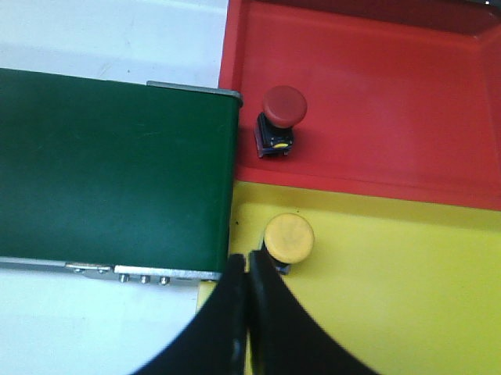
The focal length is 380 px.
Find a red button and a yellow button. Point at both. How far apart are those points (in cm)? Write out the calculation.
Red button: at (284, 105), depth ≈ 32.1 cm
Yellow button: at (290, 237), depth ≈ 28.4 cm
Difference in the image plane ≈ 10.5 cm
Depth difference = 32.1 − 28.4 = 3.7 cm
Straight-line distance = √(difference in the image plane² + depth difference²) = √(10.5² + 3.7²) = 11.1 cm
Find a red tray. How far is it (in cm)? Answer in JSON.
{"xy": [399, 81], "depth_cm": 44.1}
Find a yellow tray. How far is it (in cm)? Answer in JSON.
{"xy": [399, 279], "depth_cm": 36.0}
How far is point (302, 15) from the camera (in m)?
0.454
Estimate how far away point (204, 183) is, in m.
0.297
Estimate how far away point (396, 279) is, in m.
0.359
